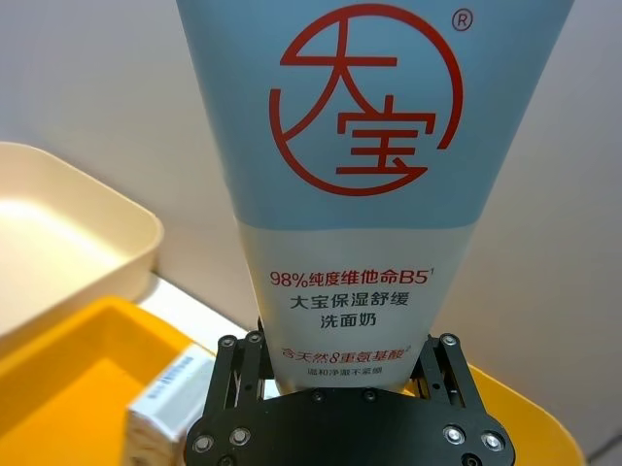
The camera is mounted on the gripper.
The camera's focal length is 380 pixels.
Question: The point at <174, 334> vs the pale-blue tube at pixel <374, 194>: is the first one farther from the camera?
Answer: yes

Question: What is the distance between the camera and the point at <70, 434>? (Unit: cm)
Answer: 28.6 centimetres

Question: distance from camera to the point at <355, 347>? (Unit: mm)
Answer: 117 millimetres

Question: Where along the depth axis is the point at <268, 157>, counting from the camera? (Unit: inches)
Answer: 3.3 inches

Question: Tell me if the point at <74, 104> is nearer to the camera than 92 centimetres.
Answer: yes

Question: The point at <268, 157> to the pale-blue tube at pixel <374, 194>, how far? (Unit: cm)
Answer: 2.5 centimetres

